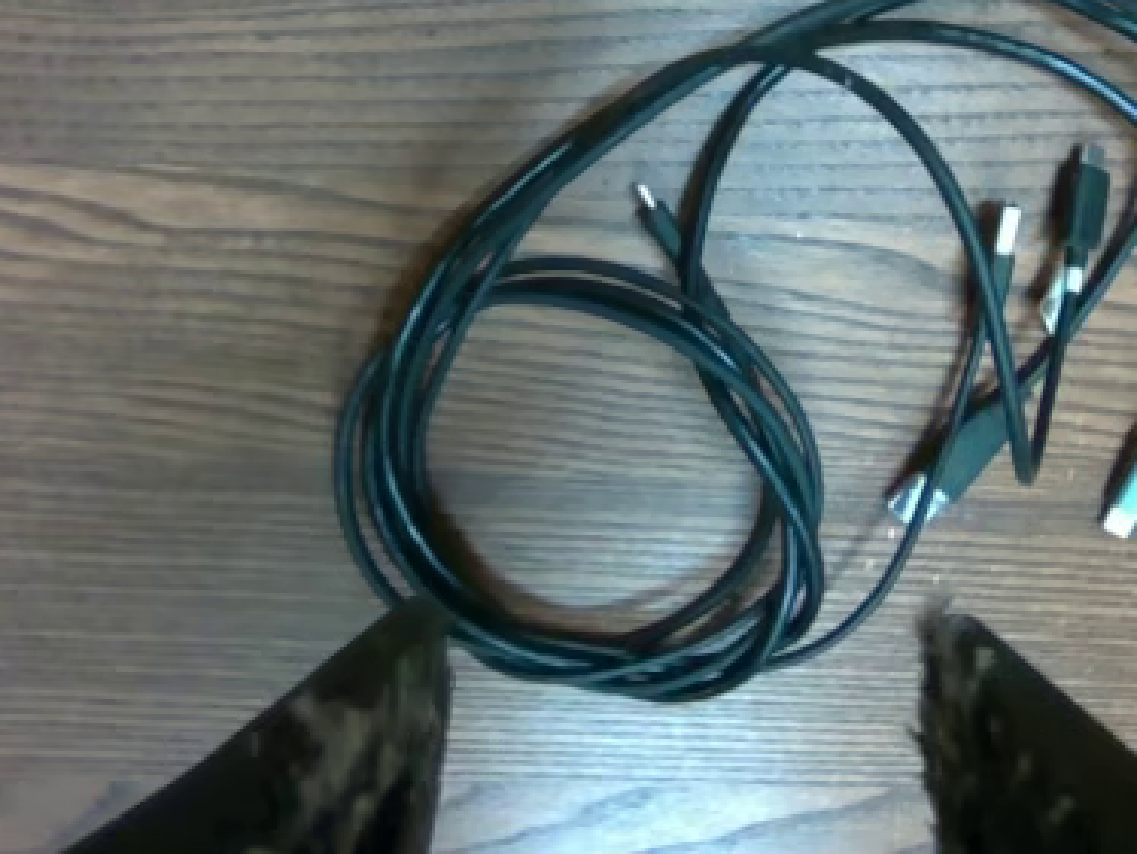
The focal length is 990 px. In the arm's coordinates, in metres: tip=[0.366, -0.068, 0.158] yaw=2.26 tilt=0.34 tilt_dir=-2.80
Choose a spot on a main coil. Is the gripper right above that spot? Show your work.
Main coil: at (360, 457)
Going straight down, the gripper lands at: (623, 349)
Offset right in the image ≈ -0.066 m
Offset up in the image ≈ -0.027 m
Image right, in the arm's axes = (cos(yaw), sin(yaw)) = (cos(2.26), sin(2.26)) = (-0.636, 0.772)
Image up, in the arm's axes = (-sin(yaw), cos(yaw)) = (-0.772, -0.636)
Move = offset right × image right + offset up × image up = -0.066 × (-0.636, 0.772) + (-0.027) × (-0.772, -0.636) = (0.063, -0.034) m
Goal = tip + move = (0.366, -0.068) + (0.063, -0.034) = (0.429, -0.102) m
Distance to move = √(0.063² + (-0.034)²) = 0.072 m
Lined up (within 0.02 m)? 0.072 ≥ 0.02, so no
